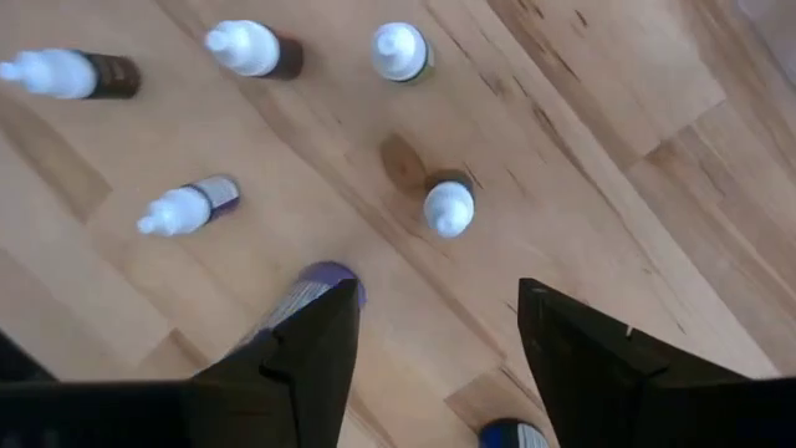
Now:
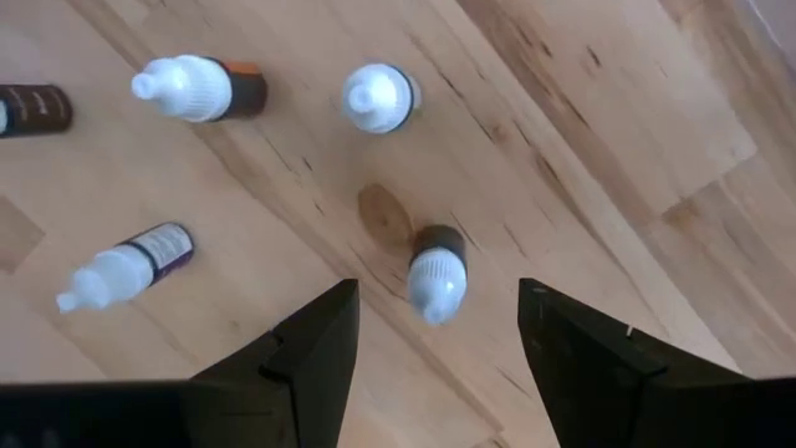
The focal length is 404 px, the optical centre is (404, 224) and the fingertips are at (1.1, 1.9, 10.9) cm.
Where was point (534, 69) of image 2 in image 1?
[528, 28]
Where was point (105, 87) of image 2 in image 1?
[167, 57]
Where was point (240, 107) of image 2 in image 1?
[284, 66]
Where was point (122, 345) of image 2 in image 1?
[175, 288]
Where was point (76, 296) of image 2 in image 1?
[154, 220]
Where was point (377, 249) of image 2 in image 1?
[397, 193]
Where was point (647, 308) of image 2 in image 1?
[634, 242]
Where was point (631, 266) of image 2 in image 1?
[619, 204]
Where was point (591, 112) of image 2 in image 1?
[579, 67]
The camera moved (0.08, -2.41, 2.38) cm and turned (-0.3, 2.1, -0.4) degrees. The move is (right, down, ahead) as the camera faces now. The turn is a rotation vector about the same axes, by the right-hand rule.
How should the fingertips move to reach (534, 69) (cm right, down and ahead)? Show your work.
Match in image 1: (528, 28)
Lens distortion: small
Corrected for the turn = (528, 28) rotated by (0.3, -2.1, 0.4) degrees = (514, 28)
Disparity in y = 28 − 69 = -41 px
Pixels from centre = 28 − 224 = -196 px
Depth = (focal length × move down − pixels from centre × move ahead) / disparity = (404 × (-2.41) − (-196) × 2.38) / (-41) = (-973.64 − (-466.48)) / (-41) = -507.16 / (-41) = 12.4 cm
Right of the camera = (x − centre x) × depth / focal length = (534 − 404) × 12.4 / 404 = 4.0 cm
Down from the camera = (y − centre y) × depth / focal length = (69 − 224) × 12.4 / 404 = -4.8 cm
From the fingertips = (right, down, depth) − fingertips = (4.0, -4.8, 12.4) − (1.1, 1.9, 10.9) = (2.9, -6.7, 1.5) cm
Would closing now pinch that exact spot? no
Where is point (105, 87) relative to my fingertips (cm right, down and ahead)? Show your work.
Match in image 1: (167, 57)
Lens distortion: small
Corrected for the turn = (167, 57) rotated by (0.3, -2.1, 0.4) degrees = (147, 49)
Disparity in x = 147 − 105 = 42 px
Pixels from centre = 147 − 404 = -257 px
Depth = (focal length × move right − pixels from centre × move ahead) / disparity = (404 × 0.08 − (-257) × 2.38) / 42 = (32.32 − (-611.66)) / 42 = 643.98 / 42 = 15.3 cm
Right of the camera ≈ -11.5 cm
Down from the camera ≈ -5.2 cm
From the fingertips = (right, down, depth) − fingertips = (-11.5, -5.2, 15.3) − (1.1, 1.9, 10.9) = (-12.6, -7.1, 4.4) cm
Would closing now pinch that exact spot? no
